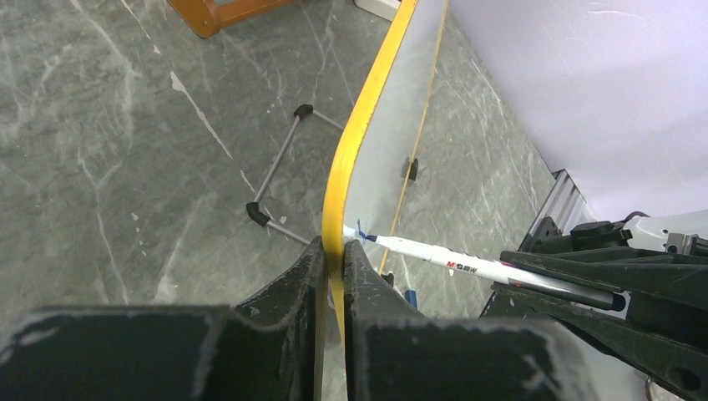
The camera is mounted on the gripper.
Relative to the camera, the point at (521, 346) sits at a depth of 3.4 centimetres.
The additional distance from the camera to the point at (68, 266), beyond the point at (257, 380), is 20.2 centimetres.
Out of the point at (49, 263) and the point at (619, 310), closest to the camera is the point at (619, 310).
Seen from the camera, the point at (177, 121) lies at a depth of 32.6 centimetres.
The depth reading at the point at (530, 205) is 65.9 centimetres.
